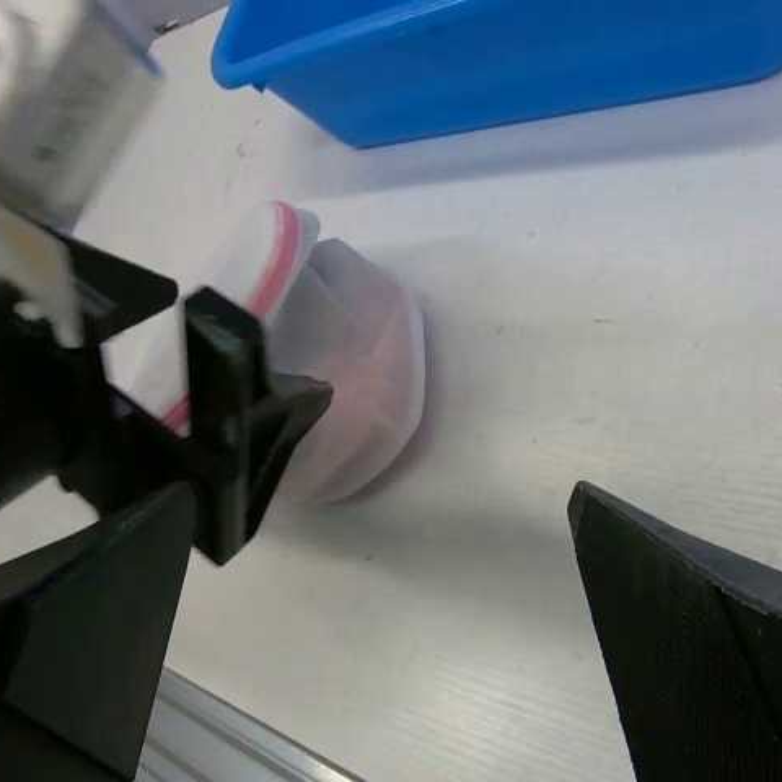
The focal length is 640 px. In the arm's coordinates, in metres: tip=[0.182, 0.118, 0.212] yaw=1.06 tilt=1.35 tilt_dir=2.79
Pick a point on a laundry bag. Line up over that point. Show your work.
Laundry bag: pixel (362, 369)
Going straight down, the gripper lands at: (629, 582)
Error right in the image: about -0.104 m
Error up in the image: about 0.112 m
Image right, in the arm's axes = (cos(yaw), sin(yaw)) = (cos(1.06), sin(1.06)) = (0.489, 0.872)
Image up, in the arm's axes = (-sin(yaw), cos(yaw)) = (-0.872, 0.489)
Move = error right * image right + error up * image up = -0.104 * (0.489, 0.872) + 0.112 * (-0.872, 0.489) = (-0.149, -0.036) m
Target = tip + move = (0.182, 0.118) + (-0.149, -0.036) = (0.033, 0.082) m
Distance to move = sqrt((-0.149)^2 + (-0.036)^2) = 0.153 m
Lined up before moving (within 0.02 m)? 0.153 >= 0.02, so no
